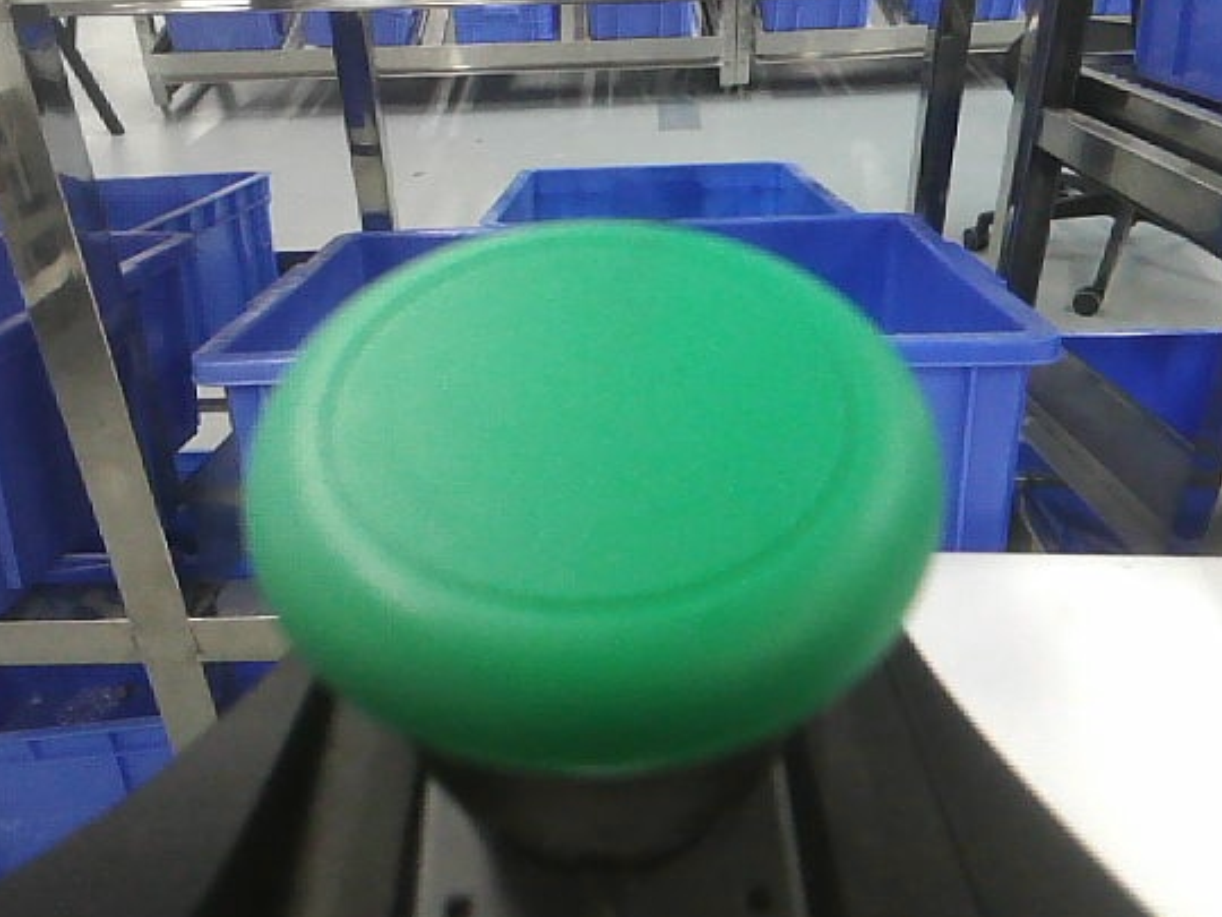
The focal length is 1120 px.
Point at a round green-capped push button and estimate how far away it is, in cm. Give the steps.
Pixel: (591, 490)
Edges: (247, 498), (940, 498)
Apparent span = 940 - 247 = 693 px
Real span: about 4.9 cm
Depth = focal length * real span / apparent span = 1120 * 4.9 / 693 = 7.9 cm
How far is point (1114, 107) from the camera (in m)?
1.10
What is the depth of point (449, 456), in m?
0.07
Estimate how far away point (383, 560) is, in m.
0.07
